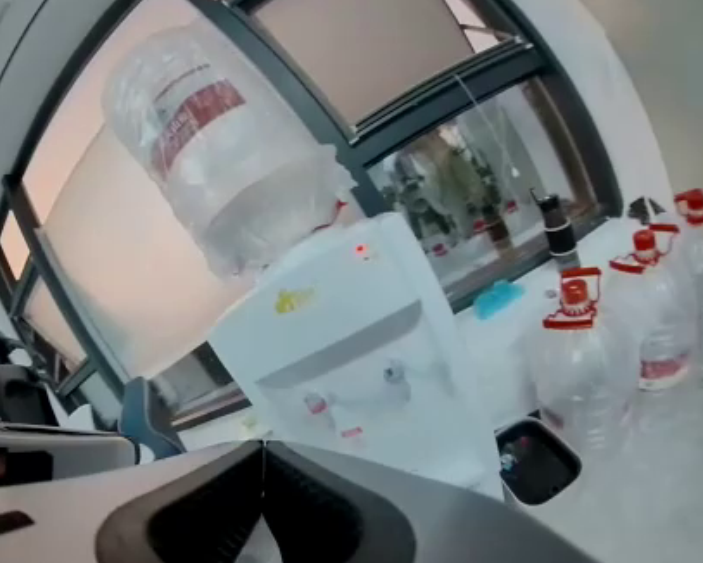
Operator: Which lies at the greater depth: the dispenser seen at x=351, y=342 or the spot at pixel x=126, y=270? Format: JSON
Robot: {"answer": "spot at pixel x=126, y=270"}
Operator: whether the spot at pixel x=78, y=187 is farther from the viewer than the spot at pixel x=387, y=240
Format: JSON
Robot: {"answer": true}
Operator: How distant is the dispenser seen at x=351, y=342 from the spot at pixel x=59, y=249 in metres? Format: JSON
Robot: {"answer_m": 2.00}
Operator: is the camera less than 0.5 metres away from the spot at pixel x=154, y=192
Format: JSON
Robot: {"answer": false}
